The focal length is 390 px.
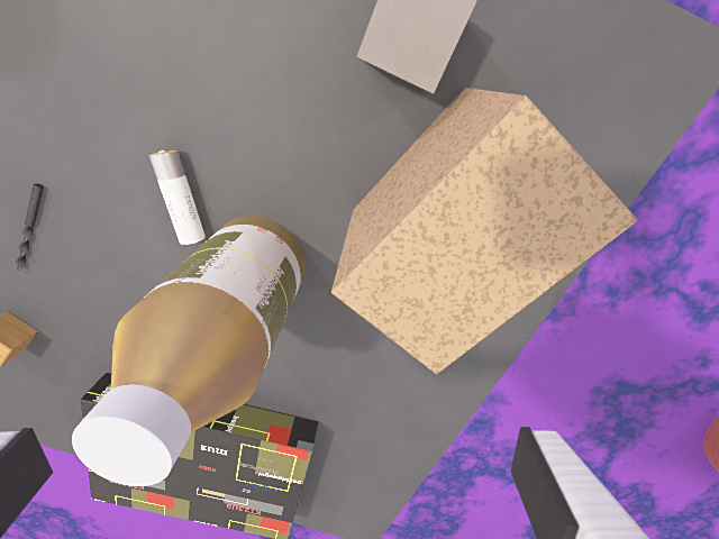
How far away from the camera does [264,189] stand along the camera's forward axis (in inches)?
8.68

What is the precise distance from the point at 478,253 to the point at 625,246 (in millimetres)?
148

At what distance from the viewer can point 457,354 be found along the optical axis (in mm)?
143

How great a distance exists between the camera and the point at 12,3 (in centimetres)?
18.9

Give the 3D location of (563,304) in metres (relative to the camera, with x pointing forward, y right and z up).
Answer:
(0.241, 0.125, -0.022)

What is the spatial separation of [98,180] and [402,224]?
0.196m

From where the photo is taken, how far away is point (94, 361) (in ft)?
0.938

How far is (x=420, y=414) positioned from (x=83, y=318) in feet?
0.806

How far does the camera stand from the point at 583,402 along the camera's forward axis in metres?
0.273

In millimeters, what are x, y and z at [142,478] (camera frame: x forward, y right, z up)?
(123, -68, -65)

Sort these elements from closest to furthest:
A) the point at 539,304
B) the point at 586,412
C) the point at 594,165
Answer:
the point at 594,165
the point at 539,304
the point at 586,412

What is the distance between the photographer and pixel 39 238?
0.801 ft

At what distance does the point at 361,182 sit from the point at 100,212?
0.157m

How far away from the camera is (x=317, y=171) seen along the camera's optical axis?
0.214 metres

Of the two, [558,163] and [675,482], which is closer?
[558,163]

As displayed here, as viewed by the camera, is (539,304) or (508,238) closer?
(508,238)

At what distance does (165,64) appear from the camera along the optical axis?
0.196 meters
